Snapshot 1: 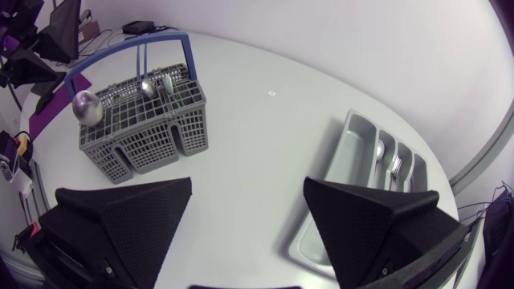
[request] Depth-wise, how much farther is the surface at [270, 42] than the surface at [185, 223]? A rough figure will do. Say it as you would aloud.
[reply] Forty-two centimetres.
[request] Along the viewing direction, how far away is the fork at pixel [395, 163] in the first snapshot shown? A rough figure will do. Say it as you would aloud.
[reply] Thirty-five centimetres.
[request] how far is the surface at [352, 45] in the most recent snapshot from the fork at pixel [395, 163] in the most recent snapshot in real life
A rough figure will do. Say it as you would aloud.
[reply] Forty-two centimetres.
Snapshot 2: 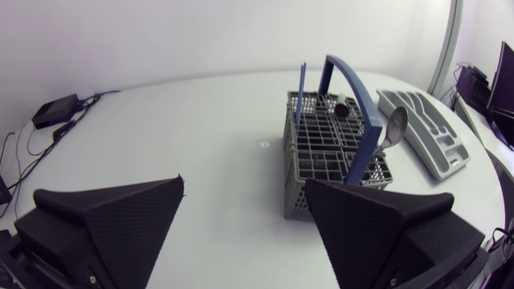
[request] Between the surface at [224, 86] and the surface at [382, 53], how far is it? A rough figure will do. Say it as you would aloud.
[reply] Eighty centimetres.
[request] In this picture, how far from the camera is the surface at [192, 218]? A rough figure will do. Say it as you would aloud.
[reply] Thirty-one centimetres.
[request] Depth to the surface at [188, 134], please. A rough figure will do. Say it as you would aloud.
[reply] Forty-seven centimetres.
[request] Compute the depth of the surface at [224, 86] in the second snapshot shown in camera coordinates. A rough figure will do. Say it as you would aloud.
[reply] Sixty-four centimetres.
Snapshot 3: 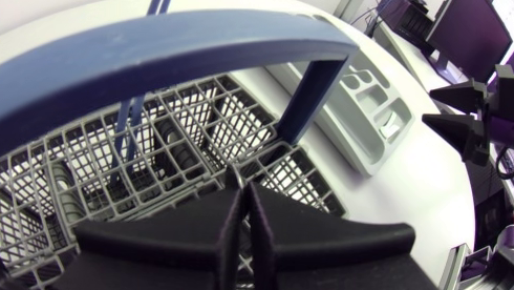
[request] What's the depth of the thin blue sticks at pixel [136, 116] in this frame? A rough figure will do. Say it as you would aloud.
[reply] Fourteen centimetres.
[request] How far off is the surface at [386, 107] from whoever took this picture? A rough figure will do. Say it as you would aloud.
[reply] Forty-two centimetres.
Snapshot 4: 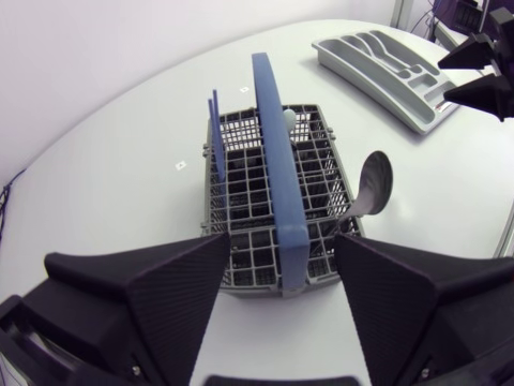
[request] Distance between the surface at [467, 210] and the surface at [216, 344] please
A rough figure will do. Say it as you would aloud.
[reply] Forty-six centimetres.
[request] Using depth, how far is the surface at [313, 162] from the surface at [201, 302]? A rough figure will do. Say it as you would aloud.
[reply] Twenty-one centimetres.
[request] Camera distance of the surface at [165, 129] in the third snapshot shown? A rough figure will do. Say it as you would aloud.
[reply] Fifteen centimetres.
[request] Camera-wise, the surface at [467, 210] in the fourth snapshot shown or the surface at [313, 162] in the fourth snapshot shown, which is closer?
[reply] The surface at [313, 162] in the fourth snapshot shown.
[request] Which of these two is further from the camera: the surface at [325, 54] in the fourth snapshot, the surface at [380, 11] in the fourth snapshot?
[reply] The surface at [380, 11] in the fourth snapshot.
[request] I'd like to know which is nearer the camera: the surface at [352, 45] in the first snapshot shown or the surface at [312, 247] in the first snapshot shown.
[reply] The surface at [312, 247] in the first snapshot shown.
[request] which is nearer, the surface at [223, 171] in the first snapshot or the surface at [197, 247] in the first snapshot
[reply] The surface at [197, 247] in the first snapshot.
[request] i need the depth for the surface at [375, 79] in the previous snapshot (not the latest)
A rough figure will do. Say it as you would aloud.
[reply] Forty-five centimetres.
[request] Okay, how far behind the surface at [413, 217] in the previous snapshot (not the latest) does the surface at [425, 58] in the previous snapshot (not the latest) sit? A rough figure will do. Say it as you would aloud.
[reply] Sixty-seven centimetres.
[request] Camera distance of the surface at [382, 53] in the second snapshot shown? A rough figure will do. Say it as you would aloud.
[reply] Seventy-nine centimetres.
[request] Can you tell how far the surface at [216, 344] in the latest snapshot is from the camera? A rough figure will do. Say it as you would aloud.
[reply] Twenty-seven centimetres.
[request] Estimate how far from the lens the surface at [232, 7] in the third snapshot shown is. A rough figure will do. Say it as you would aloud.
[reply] Fifty-one centimetres.
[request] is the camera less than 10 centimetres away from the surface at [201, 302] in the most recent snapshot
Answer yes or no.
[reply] Yes.
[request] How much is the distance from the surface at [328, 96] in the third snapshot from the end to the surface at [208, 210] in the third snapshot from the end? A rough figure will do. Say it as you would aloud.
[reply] Thirty-one centimetres.
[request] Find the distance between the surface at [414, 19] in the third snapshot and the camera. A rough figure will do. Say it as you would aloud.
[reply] Ninety-one centimetres.
